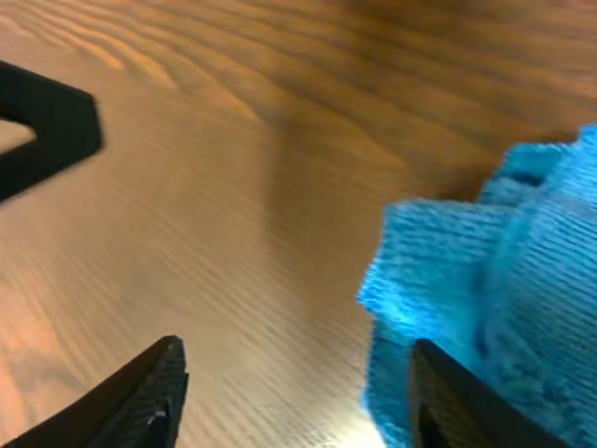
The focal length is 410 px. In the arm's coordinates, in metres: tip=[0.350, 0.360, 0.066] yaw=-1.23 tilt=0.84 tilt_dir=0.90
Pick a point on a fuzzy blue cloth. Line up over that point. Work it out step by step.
Fuzzy blue cloth: at (537, 278)
Spot straight below the gripper: (387, 354)
Gap right in the picture ≈ 0.054 m
Gap up in the picture ≈ 0.022 m
Picture right, in the arm's axes = (cos(yaw), sin(yaw)) = (cos(-1.23), sin(-1.23)) = (0.334, -0.942)
Picture up, in the arm's axes = (-sin(yaw), cos(yaw)) = (0.942, 0.334)
Move = gap right × picture right + gap up × picture up = 0.054 × (0.334, -0.942) + 0.022 × (0.942, 0.334) = (0.039, -0.044) m
New position = tip + move = (0.350, 0.360) + (0.039, -0.044) = (0.389, 0.316) m
Length of the move = √(0.039² + (-0.044)²) = 0.059 m
Lined up before the move (within 0.02 m)? 0.059 ≥ 0.02, so no
